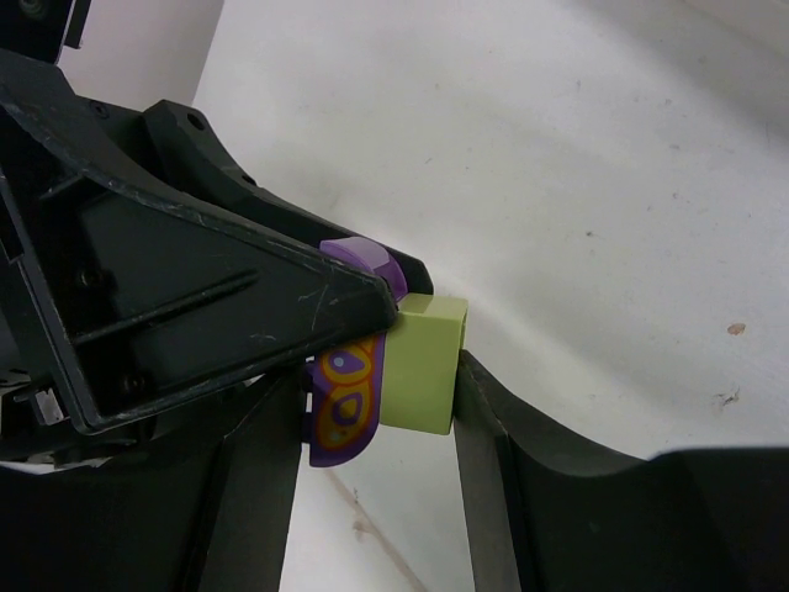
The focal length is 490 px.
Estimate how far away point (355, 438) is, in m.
0.13
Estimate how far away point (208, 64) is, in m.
0.50
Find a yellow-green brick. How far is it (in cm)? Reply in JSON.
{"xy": [425, 338], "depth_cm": 12.4}
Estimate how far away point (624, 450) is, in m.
0.20
